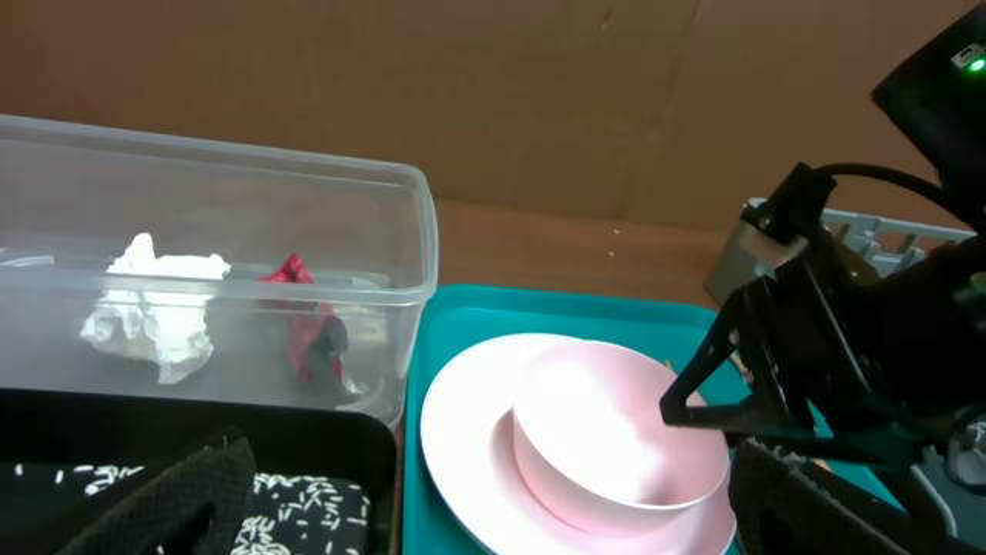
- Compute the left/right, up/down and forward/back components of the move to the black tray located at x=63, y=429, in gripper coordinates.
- left 0.205 m / down 0.096 m / forward 0.109 m
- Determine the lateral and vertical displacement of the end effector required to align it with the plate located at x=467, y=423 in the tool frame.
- left 0.016 m / down 0.137 m
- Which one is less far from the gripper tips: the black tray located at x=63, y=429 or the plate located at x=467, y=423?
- the plate
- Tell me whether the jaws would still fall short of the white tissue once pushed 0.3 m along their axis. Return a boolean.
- false
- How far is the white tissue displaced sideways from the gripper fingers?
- left 0.167 m
